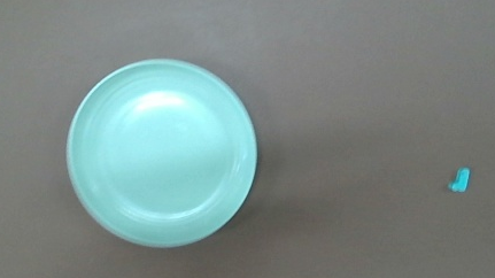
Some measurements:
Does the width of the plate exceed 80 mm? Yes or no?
yes
